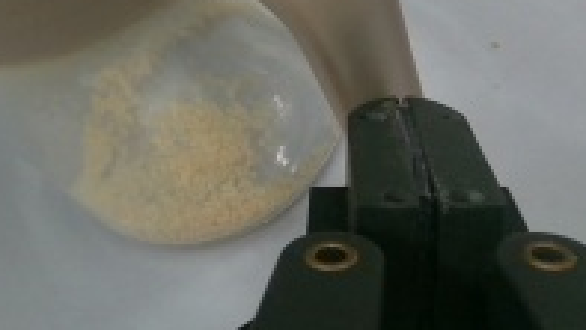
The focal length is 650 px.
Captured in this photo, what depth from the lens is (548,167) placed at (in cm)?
14.7

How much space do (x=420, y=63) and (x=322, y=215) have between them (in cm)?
9.8

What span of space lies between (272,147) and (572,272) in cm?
11.3

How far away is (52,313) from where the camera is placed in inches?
6.57

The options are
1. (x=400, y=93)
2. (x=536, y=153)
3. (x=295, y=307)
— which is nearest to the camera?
(x=295, y=307)

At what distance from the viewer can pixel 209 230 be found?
0.160 meters

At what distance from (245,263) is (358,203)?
8.9cm

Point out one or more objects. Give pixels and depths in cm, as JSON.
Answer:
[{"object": "little yellow powder", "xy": [165, 159], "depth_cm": 17.6}]

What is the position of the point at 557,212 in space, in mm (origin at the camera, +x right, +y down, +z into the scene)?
(60, 11, 142)

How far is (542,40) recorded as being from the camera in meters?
0.164

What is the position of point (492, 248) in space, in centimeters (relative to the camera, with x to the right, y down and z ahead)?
(2.2, 0.9, 7.2)

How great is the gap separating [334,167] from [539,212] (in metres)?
0.051

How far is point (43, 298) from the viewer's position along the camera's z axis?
0.557ft

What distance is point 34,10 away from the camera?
9.0cm

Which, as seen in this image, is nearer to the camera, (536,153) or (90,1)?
(90,1)

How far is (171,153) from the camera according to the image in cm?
17.7

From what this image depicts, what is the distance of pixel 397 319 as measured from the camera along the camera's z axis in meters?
0.076
